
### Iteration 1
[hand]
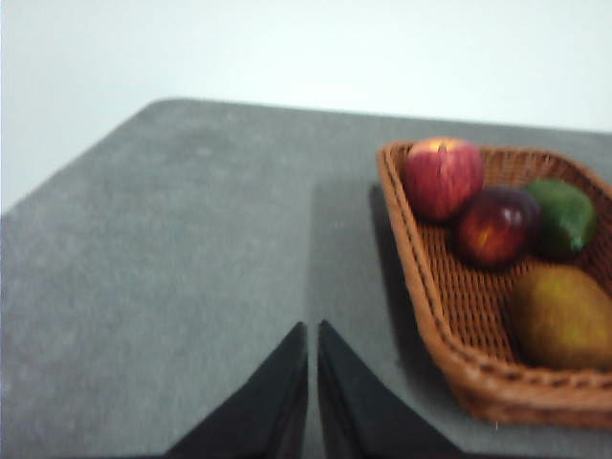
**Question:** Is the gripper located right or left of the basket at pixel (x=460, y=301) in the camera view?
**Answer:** left


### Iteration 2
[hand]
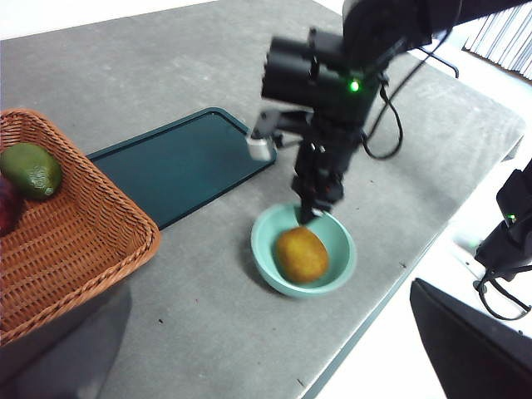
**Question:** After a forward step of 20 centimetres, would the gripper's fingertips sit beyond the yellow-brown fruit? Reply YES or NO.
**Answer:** NO

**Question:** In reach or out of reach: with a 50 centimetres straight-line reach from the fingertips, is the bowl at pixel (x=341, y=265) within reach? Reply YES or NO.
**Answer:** YES

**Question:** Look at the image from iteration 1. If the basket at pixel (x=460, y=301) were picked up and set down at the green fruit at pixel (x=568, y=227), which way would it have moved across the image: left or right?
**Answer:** right

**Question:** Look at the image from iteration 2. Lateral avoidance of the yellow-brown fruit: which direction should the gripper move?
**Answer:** left

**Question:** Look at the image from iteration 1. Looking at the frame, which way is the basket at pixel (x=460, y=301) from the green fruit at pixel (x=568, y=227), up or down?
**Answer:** down

